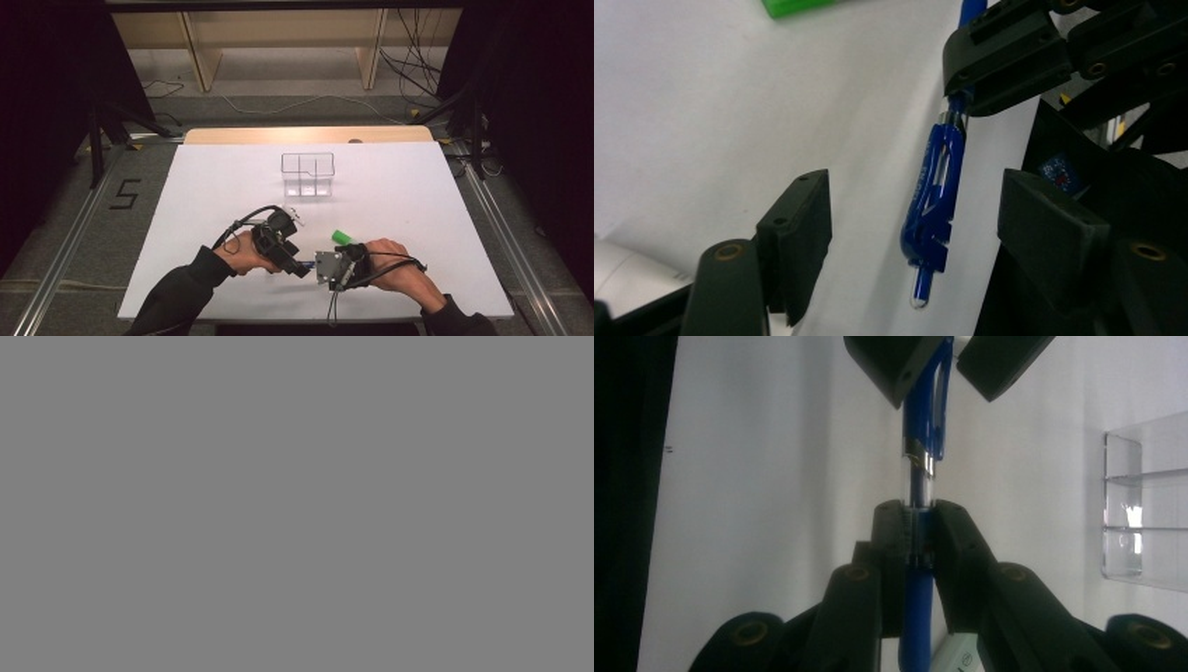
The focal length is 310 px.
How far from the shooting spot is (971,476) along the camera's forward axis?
0.198 metres

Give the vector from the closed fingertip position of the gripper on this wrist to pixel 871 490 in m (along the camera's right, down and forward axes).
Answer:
(-0.019, -0.016, 0.056)

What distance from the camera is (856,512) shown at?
164 millimetres

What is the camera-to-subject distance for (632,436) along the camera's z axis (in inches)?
4.92

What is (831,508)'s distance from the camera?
0.519 ft

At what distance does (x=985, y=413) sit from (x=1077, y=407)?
0.101m

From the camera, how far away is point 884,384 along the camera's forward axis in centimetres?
7.8

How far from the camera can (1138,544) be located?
0.231m

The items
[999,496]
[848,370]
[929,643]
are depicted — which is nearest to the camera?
[929,643]

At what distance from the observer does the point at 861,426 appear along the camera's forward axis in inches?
6.55

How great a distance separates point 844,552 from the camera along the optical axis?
0.160 m

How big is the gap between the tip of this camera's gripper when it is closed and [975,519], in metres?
0.098

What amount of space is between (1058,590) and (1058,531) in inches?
1.76

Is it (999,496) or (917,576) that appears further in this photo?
(999,496)

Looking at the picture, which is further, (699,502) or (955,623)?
(699,502)

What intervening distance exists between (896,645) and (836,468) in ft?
0.345

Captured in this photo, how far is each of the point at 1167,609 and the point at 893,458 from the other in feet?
1.058

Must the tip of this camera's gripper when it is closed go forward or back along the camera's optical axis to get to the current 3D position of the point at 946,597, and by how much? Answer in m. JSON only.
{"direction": "back", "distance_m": 0.033}

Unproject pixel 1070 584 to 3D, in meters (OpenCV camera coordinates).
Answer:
(0.142, 0.062, 0.236)

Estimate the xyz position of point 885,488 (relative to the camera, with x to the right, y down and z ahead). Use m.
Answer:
(-0.002, -0.010, 0.172)

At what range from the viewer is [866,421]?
6.62 inches

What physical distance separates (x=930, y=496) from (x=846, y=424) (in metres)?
0.092

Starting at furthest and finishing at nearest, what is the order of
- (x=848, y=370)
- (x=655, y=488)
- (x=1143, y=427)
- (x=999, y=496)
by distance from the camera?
(x=1143, y=427) > (x=999, y=496) > (x=848, y=370) > (x=655, y=488)

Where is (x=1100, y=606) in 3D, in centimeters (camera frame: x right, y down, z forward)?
(17.5, 8.5, 25.1)

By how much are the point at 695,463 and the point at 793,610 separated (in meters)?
0.082

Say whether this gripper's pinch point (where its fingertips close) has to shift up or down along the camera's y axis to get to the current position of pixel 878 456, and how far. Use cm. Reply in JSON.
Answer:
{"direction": "up", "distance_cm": 3.6}

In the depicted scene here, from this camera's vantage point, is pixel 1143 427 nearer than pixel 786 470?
No
